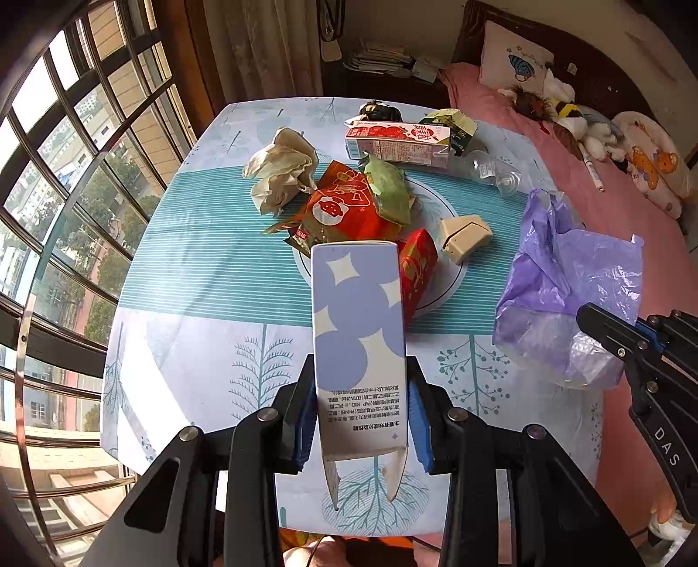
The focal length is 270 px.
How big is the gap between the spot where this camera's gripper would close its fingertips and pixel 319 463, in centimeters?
14.6

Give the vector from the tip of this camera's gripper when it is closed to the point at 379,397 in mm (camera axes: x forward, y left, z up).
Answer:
(-38, -7, -1)

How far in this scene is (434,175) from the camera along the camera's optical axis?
34.5cm

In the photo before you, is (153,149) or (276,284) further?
(153,149)

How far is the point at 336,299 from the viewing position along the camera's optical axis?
3.72 inches

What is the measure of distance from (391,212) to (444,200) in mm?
116

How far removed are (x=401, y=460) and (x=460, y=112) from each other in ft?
1.556

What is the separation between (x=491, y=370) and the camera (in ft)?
0.821

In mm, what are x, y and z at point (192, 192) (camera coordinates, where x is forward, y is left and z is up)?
(318, 246, 156)

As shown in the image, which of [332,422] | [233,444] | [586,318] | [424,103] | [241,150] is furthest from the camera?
[424,103]

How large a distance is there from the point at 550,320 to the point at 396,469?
11.5cm

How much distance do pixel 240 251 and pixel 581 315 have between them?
32.1cm

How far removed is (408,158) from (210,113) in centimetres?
72.5

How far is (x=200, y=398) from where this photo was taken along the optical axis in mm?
224

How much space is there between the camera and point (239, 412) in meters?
0.224

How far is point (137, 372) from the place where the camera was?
0.225 meters

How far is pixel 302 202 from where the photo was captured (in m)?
0.312

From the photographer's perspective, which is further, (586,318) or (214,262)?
(214,262)

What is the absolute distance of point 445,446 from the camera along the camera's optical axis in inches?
2.67

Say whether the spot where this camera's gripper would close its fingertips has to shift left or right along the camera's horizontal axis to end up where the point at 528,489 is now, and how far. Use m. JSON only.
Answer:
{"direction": "right", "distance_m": 0.044}

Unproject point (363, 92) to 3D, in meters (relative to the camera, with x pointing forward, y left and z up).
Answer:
(0.884, -0.017, 0.869)

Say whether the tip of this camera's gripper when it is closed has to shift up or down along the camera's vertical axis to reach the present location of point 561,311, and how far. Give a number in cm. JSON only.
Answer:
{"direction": "up", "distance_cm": 2.8}

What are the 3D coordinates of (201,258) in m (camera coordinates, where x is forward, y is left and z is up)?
(0.280, 0.189, 0.049)

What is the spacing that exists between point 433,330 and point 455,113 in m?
0.352

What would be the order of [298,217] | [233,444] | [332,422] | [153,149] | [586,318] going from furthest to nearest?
[153,149] > [298,217] > [586,318] > [332,422] > [233,444]

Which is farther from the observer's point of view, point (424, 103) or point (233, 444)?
point (424, 103)

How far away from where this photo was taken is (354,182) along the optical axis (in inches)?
11.84
